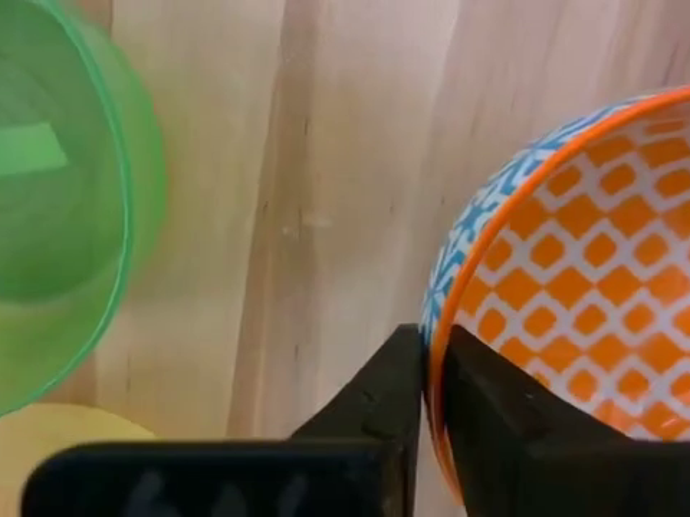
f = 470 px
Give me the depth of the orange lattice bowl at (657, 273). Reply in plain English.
From the lens, the orange lattice bowl at (657, 273) is about 0.125 metres away.

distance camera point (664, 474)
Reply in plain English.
The depth of point (664, 474) is 0.033 metres.

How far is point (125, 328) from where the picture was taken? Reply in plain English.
Relative to the camera, point (125, 328) sits at a depth of 0.158 metres.

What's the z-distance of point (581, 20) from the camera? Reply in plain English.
The estimated depth of point (581, 20) from the camera is 0.128 metres.

